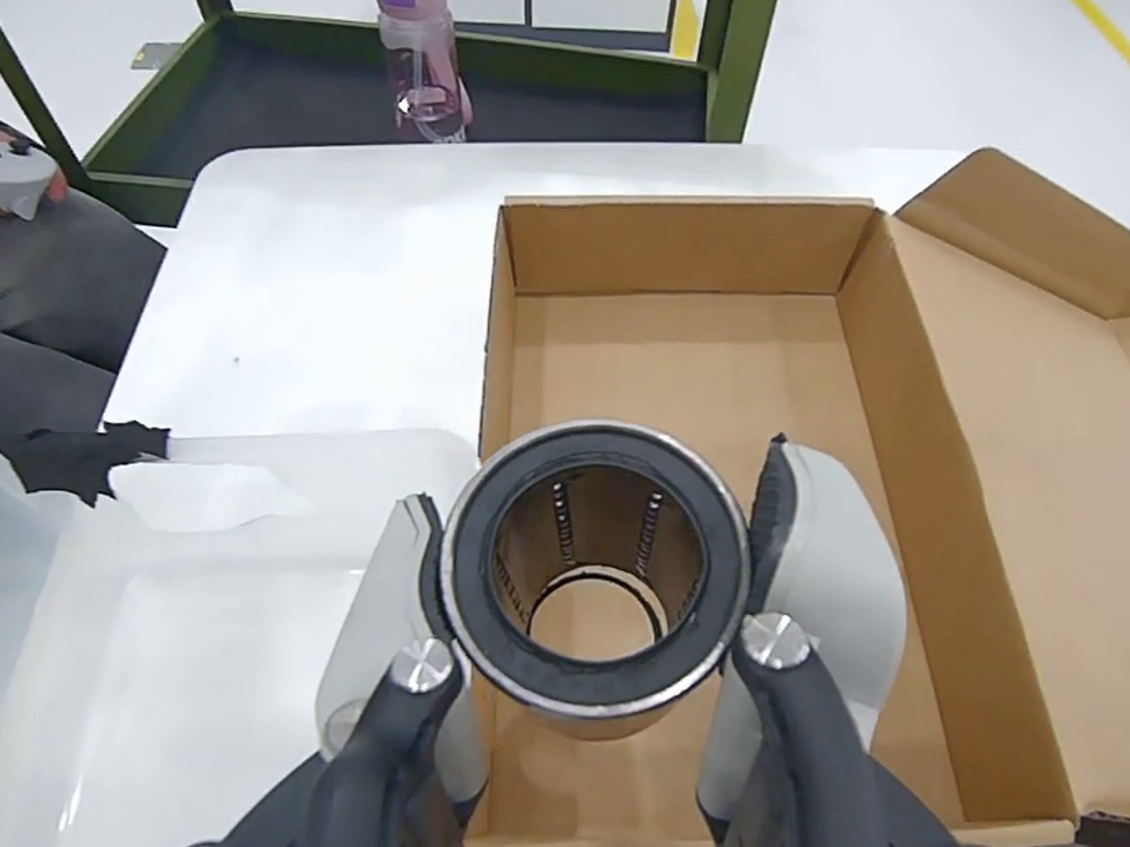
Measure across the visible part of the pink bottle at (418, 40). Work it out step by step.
True size ≈ 7.2 cm
Edge pixels: (384, 47), (453, 33)
Apparent size = √((453 − 384)² + (47 − 33)²) = 70 px
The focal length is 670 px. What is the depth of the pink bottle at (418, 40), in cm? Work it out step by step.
Depth = focal length × true size ÷ apparent size = 670 × 7.2 ÷ 70 = 68.9 cm
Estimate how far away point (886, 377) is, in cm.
35.6
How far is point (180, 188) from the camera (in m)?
0.639
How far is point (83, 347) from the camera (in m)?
0.525
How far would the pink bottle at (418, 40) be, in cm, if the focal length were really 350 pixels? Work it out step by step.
Depth = focal length × true size ÷ apparent size = 350 × 7.2 ÷ 70 = 36.0 cm
